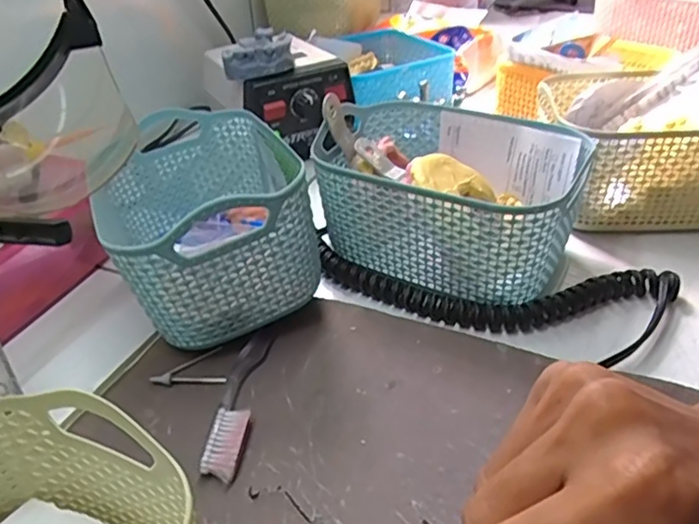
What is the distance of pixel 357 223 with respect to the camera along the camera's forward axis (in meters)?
0.388

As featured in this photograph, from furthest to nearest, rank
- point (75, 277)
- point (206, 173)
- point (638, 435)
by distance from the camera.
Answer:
point (206, 173)
point (75, 277)
point (638, 435)

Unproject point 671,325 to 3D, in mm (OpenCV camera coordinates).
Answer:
(194, 38, 362)

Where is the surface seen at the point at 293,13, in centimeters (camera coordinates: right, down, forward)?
(-6.5, -28.9, 69.8)

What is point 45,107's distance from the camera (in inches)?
14.59

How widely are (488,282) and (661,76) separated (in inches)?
10.08

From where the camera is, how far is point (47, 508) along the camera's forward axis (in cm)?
24.0

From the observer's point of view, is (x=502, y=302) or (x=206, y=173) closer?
(x=502, y=302)

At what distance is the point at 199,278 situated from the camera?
315mm

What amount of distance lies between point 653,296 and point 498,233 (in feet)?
0.408

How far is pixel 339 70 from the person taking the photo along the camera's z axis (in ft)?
1.770

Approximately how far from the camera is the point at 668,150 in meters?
0.391

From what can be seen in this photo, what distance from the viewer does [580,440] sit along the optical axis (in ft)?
0.546

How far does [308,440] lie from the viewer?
30.2 cm

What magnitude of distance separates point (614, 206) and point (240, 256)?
26.6 centimetres

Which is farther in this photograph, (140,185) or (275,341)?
(140,185)

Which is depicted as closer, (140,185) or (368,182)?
(368,182)

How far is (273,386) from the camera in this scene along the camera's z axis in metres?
0.333

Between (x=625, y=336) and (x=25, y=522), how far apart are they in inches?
12.76

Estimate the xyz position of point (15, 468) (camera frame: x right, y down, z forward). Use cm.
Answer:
(-13.3, 8.2, 23.9)

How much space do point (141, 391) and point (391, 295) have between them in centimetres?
15.8

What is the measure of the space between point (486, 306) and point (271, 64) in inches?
11.14

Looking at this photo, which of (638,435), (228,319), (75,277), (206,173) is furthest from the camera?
(206,173)
